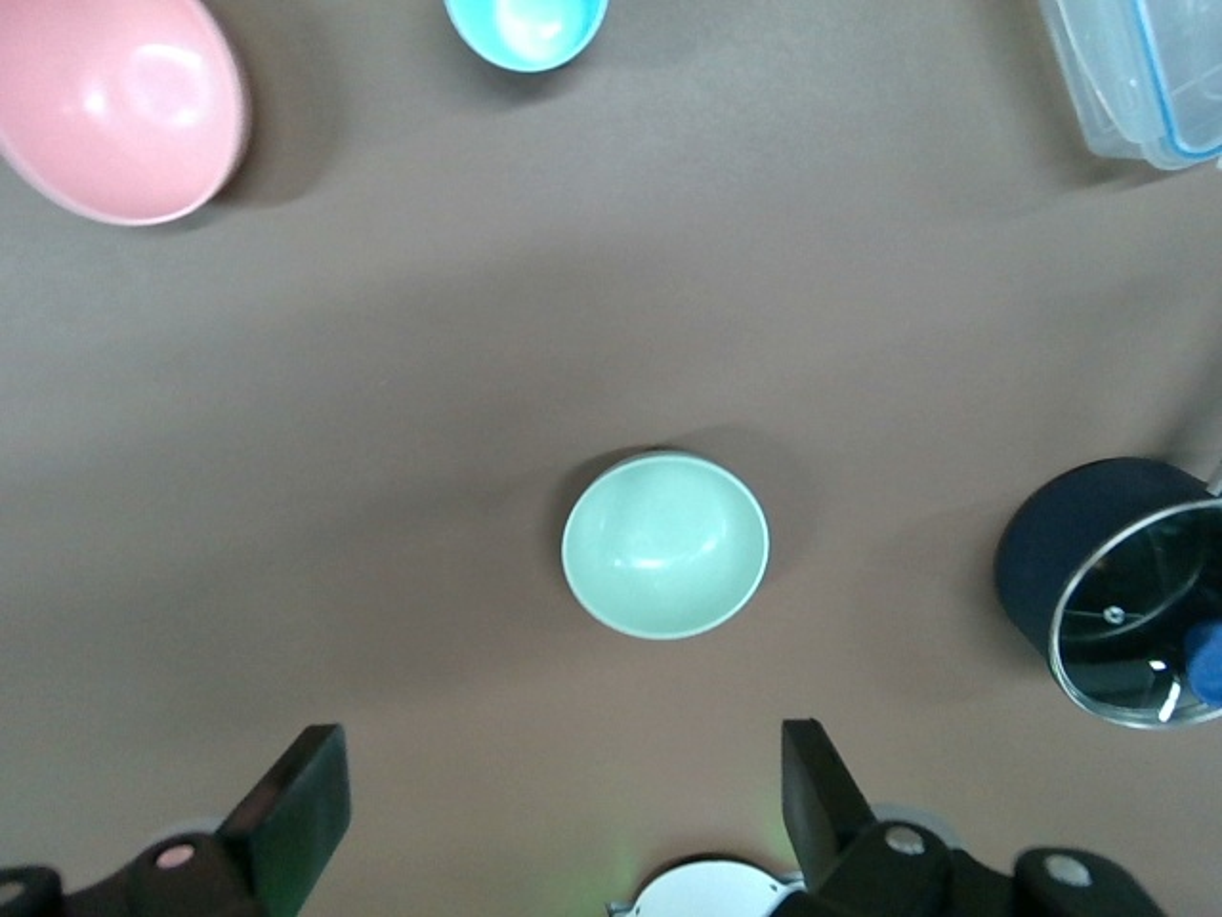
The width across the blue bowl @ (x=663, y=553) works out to 14 centimeters.
